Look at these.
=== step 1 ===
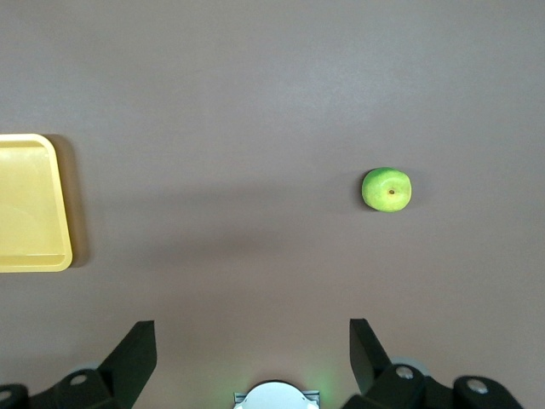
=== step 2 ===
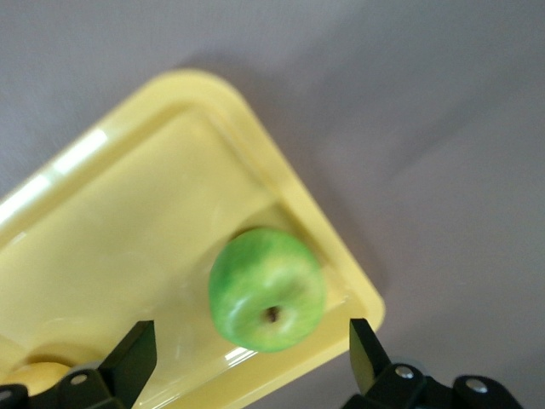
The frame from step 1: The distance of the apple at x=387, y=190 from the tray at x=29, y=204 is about 68 centimetres.
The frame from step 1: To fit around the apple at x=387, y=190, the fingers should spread 8 centimetres.
